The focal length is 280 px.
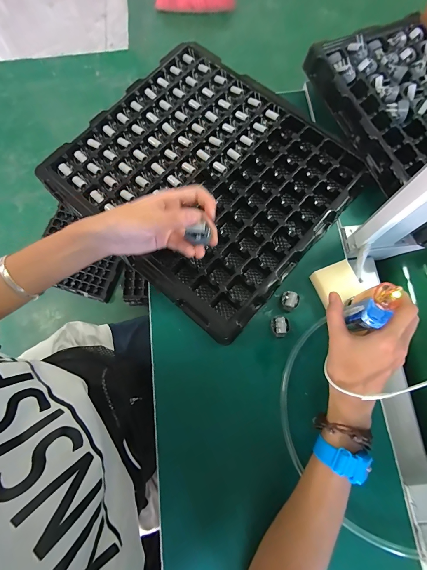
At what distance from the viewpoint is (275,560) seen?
279 millimetres

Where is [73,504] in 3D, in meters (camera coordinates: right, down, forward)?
(-0.112, 0.175, 0.226)

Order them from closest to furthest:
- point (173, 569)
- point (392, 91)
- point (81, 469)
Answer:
point (81, 469)
point (173, 569)
point (392, 91)

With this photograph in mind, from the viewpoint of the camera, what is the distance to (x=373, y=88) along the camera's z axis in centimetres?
42.7

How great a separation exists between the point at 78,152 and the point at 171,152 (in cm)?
14.7

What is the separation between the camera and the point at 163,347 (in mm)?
404

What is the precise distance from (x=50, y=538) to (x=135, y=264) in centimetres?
30.0

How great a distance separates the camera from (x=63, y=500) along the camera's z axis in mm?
222

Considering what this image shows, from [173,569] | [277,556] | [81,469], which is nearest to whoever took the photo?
[81,469]

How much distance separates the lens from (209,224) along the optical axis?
1.026 ft

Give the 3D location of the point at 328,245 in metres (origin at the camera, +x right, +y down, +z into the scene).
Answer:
(0.174, -0.060, 0.428)

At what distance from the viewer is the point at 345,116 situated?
440 millimetres

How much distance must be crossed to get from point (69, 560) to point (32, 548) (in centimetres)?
2.8

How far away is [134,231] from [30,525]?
0.252 m

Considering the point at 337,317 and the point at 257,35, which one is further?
the point at 257,35

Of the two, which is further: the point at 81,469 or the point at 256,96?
the point at 256,96

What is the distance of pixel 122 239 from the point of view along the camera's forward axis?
0.309 m

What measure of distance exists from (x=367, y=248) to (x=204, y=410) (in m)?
0.325

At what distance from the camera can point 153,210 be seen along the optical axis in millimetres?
298

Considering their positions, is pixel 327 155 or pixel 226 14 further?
pixel 226 14

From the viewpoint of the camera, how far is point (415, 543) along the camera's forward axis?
1.072ft

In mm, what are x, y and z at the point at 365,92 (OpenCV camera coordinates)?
(228, -289, 426)

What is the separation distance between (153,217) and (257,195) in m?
0.210
